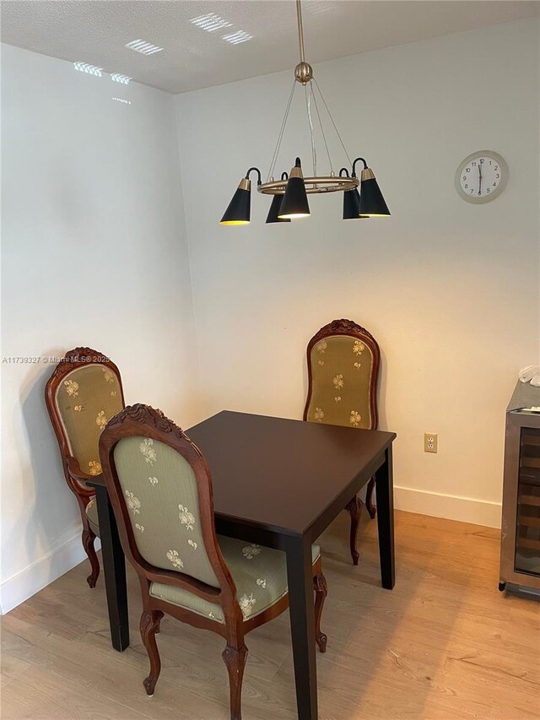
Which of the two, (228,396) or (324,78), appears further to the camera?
(228,396)

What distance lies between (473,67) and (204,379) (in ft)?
7.83

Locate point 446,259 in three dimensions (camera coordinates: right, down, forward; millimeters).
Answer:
(907, -515, 2871)

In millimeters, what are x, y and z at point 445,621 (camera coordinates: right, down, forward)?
(730, 1090, 2332)

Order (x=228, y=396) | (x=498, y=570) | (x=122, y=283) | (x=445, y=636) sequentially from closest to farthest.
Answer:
(x=445, y=636)
(x=498, y=570)
(x=122, y=283)
(x=228, y=396)

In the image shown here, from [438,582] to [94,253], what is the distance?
7.78 feet

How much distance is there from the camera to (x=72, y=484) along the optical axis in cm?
266

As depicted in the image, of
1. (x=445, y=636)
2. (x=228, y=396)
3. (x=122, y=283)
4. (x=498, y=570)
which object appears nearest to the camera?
(x=445, y=636)

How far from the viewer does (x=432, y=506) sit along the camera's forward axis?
3.19 meters

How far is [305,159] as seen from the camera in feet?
10.3

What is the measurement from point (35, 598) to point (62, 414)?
897 millimetres

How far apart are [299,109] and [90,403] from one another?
1.94 m

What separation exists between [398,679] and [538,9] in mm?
2767

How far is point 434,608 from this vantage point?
2.42 meters

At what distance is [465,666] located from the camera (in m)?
2.09

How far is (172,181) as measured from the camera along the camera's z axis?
3.51 meters

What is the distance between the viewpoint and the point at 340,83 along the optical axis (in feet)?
9.65

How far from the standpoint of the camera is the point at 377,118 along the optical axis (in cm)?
290

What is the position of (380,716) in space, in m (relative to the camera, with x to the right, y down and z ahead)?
(0.38, 1.21, 1.90)

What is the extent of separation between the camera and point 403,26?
8.22 feet

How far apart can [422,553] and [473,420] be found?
2.43ft

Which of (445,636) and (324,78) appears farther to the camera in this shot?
(324,78)

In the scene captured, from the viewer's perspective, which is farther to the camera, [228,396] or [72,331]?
[228,396]
